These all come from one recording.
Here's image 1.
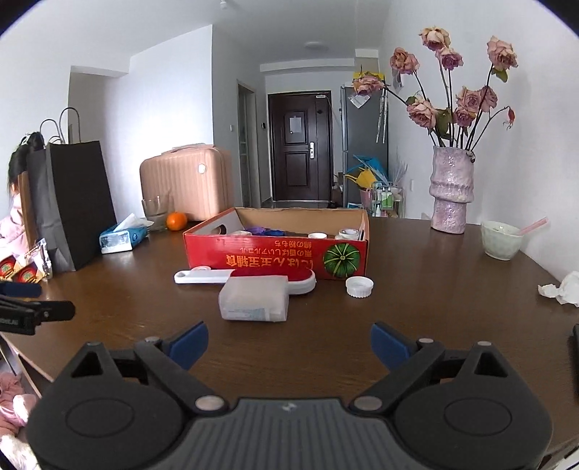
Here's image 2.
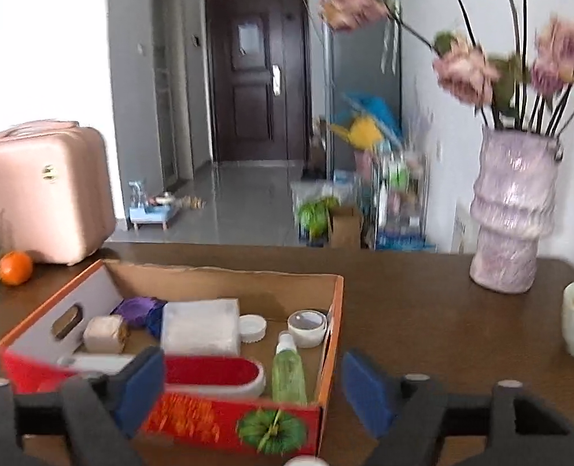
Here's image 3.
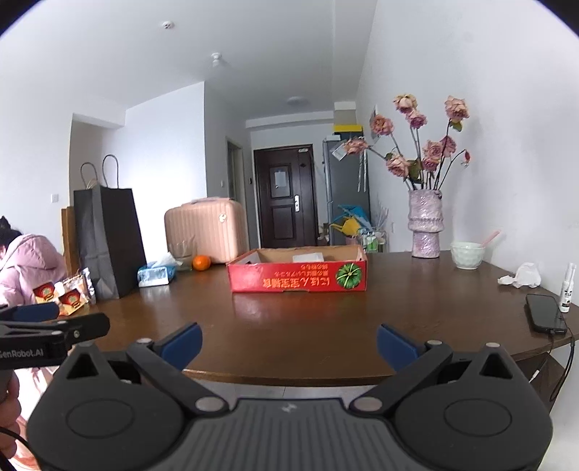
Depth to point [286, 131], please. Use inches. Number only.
194.1
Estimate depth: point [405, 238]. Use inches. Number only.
73.9
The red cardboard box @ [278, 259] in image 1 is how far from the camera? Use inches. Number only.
17.5
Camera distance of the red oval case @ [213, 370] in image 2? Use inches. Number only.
16.2
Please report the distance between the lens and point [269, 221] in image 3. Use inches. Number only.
211.6
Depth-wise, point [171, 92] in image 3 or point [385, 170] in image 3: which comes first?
point [385, 170] in image 3
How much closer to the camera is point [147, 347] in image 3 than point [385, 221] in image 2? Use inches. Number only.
84.0
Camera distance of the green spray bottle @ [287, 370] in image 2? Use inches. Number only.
16.1
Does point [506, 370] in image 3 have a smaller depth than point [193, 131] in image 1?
yes
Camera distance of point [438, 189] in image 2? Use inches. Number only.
75.8
